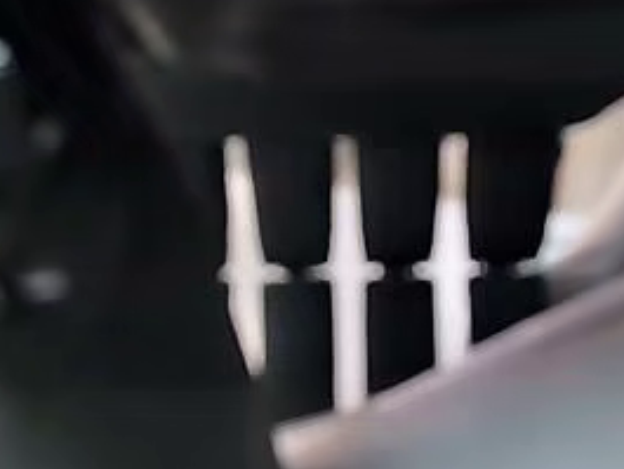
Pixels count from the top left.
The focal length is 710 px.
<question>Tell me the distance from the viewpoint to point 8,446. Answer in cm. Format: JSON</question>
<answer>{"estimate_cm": 6.0}</answer>
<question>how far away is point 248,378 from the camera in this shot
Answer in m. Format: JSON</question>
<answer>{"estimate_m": 0.071}</answer>
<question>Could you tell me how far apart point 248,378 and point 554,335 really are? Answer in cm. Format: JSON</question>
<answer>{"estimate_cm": 4.4}</answer>
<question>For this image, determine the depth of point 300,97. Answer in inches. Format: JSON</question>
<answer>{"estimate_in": 3.6}</answer>
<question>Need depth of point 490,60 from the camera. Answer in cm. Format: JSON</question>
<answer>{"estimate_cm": 6.6}</answer>
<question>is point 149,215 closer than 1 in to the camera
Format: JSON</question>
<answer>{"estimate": false}</answer>
